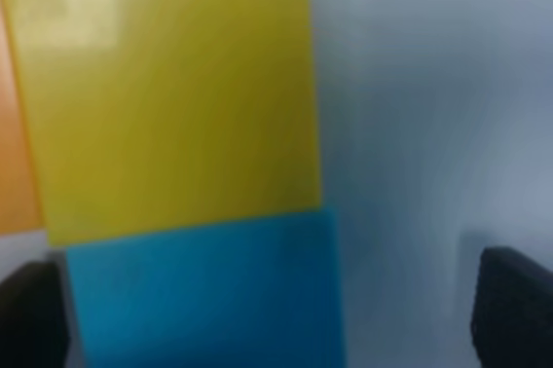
If the robot picked up the blue block seen at (232, 294), which way would it have to carry it in the image to reach the yellow block seen at (165, 61), down or up?
Options: up | down
up
Looking at the picture, is the yellow block seen at (165, 61) to the right or to the left of the fingertips?
Options: left | right
left
